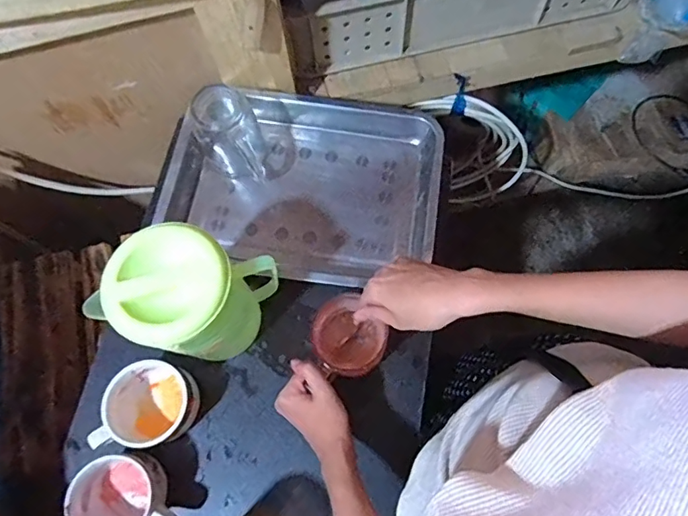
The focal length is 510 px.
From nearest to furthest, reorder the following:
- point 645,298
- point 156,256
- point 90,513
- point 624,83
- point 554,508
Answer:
point 554,508 < point 645,298 < point 156,256 < point 90,513 < point 624,83

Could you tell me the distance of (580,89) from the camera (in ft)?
4.246

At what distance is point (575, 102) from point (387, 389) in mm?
1026

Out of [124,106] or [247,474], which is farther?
[124,106]

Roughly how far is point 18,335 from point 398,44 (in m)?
0.702

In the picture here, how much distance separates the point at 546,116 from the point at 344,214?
2.752ft

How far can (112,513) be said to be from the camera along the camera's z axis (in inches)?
23.32

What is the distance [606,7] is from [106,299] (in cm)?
85.9

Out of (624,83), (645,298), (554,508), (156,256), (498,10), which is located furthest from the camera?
(624,83)

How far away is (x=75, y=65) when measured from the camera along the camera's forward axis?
0.661m

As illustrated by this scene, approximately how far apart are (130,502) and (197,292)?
28.1 cm

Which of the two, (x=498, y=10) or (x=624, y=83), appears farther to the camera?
(x=624, y=83)

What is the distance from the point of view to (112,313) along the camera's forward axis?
0.458 meters

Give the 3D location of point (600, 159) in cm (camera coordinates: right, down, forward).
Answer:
(66.9, -25.6, 127.7)

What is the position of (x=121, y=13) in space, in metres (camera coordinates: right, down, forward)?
(-0.248, -0.275, 0.577)

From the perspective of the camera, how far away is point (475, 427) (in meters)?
0.431

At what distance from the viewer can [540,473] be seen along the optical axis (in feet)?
1.112

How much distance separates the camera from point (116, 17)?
58.3cm

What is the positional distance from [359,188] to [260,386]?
0.945 ft

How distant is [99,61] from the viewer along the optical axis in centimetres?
66.5

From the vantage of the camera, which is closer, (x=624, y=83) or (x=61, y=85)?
(x=61, y=85)

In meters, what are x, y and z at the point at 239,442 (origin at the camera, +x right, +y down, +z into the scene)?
(-0.119, 0.211, 0.614)

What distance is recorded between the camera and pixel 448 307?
42.9 cm
